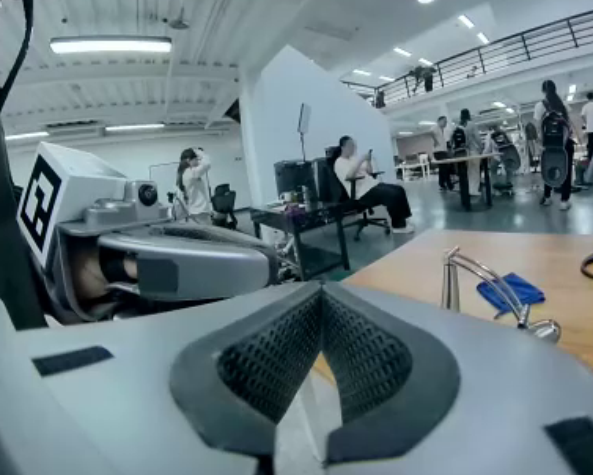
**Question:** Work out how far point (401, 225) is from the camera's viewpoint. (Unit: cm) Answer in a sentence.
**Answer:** The estimated depth of point (401, 225) from the camera is 272.5 cm.

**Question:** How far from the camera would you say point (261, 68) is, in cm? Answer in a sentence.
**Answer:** The estimated depth of point (261, 68) from the camera is 251.6 cm.

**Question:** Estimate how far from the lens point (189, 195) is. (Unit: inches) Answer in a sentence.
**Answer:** From the viewpoint of this photo, point (189, 195) is 101.3 in away.

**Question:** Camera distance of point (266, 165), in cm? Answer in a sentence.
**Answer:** From the lens, point (266, 165) is about 316.9 cm away.

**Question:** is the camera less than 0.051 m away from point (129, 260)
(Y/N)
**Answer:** N

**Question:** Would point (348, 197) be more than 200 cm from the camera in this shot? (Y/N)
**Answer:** Y

